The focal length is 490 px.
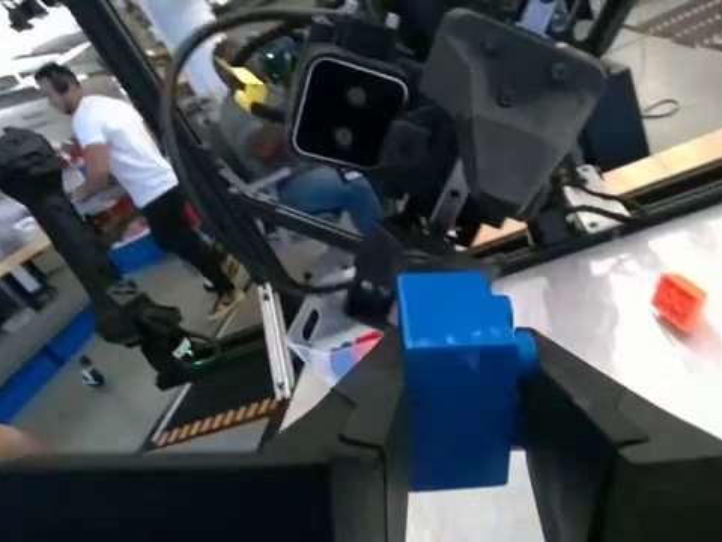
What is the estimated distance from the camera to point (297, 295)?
26.78 inches

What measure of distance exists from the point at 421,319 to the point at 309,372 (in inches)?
22.39

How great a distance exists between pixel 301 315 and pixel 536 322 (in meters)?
0.27

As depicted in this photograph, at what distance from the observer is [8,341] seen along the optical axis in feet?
7.99

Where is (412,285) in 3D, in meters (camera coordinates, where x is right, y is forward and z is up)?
(0.011, 0.102, -0.003)

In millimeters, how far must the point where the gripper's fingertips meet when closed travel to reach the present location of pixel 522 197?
47

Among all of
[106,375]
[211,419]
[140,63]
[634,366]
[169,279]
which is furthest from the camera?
[169,279]

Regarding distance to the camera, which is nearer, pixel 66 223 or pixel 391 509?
pixel 391 509

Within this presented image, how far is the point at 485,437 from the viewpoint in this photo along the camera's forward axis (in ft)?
0.30

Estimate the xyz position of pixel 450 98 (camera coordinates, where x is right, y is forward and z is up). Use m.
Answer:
(0.030, 0.163, 0.058)

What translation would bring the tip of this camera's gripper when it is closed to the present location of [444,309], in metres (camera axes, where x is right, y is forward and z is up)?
(-0.004, -0.014, 0.011)

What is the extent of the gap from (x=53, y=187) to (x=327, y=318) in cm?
39.5

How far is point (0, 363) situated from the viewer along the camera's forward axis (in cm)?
224.2

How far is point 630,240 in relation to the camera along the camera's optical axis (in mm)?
537

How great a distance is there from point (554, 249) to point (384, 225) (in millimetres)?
427

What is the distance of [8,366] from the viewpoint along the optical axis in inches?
87.72

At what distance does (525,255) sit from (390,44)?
427 mm

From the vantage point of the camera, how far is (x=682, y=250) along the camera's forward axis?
1.574 ft

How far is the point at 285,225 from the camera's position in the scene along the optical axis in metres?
0.65

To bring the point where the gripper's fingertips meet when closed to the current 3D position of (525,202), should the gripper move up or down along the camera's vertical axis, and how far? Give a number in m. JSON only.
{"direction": "up", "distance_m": 0.036}

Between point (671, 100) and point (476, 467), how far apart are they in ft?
11.29

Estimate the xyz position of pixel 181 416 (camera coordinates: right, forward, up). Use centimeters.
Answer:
(-86.3, 245.1, -70.4)

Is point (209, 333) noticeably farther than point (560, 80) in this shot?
Yes

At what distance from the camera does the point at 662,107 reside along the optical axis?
2.76 m

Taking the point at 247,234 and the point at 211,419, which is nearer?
the point at 247,234

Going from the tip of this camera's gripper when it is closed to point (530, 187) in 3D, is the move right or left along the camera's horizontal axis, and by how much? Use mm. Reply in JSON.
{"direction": "right", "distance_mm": 25}

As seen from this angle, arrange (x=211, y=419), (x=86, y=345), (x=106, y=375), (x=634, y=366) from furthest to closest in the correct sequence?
(x=106, y=375) > (x=86, y=345) > (x=211, y=419) > (x=634, y=366)
